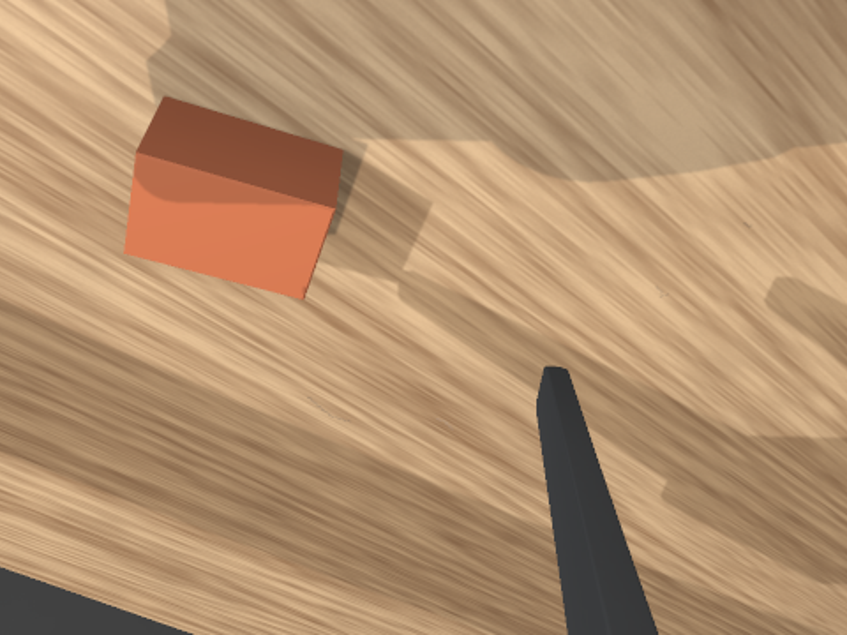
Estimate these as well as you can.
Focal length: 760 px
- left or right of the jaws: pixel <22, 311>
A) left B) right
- A
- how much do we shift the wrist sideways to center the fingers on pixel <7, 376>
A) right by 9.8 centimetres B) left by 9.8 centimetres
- B
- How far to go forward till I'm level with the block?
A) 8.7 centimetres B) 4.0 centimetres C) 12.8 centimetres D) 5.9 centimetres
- D
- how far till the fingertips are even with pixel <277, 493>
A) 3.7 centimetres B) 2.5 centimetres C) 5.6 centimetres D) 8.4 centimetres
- D
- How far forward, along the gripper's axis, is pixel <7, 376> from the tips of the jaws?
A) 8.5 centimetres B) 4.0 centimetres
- A
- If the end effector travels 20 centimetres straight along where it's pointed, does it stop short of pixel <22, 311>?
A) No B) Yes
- A
